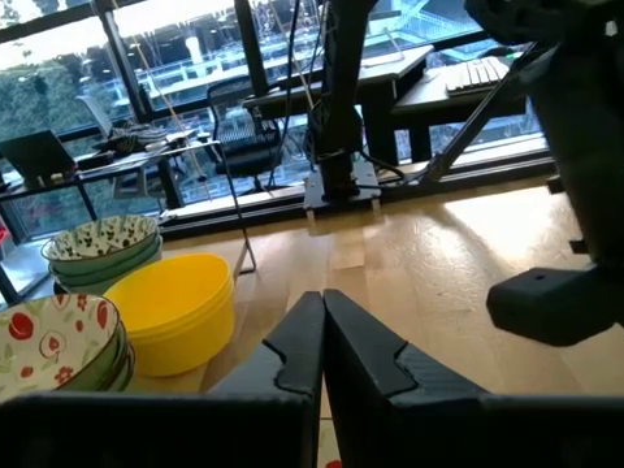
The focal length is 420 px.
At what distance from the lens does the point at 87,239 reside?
48.6cm

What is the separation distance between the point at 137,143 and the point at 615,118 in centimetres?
224.3

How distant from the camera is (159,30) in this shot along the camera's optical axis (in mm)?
2894

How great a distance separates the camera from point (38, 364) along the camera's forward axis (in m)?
0.296

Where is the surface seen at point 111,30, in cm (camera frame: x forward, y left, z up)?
(286.6, 141.9, 143.5)

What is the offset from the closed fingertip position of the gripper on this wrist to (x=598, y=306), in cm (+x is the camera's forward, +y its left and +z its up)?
(7.7, -12.0, -1.1)

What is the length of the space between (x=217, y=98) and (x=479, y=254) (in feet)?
9.408

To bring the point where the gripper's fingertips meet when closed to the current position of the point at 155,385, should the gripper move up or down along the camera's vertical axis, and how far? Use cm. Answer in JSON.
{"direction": "down", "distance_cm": 10.7}

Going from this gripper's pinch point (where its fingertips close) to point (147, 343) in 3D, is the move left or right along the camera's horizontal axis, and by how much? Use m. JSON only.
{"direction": "left", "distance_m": 0.129}

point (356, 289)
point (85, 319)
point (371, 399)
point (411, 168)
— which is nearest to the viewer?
point (371, 399)

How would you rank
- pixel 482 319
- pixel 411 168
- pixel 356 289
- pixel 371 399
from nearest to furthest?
pixel 371 399 → pixel 482 319 → pixel 356 289 → pixel 411 168

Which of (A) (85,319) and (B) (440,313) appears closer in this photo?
(A) (85,319)

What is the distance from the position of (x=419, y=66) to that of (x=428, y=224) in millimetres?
904

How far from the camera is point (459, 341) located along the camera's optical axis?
1.254 ft

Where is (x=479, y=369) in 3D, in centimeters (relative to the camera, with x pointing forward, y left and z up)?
(34.8, -13.5, -11.0)

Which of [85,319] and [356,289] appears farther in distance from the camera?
[356,289]

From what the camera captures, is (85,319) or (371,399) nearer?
(371,399)

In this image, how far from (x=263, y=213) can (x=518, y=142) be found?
464mm

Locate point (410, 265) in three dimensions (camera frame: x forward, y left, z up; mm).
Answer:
(513, -116, -38)

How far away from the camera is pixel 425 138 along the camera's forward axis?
107.3 cm

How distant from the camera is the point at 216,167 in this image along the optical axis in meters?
2.658

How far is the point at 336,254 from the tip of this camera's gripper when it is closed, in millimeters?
469

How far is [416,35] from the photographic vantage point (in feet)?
9.529

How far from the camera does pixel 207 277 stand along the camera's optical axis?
0.392 metres

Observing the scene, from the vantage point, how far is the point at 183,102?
307.8 centimetres

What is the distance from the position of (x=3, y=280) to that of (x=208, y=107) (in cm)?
181.3

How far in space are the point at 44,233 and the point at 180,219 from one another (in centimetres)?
336.6
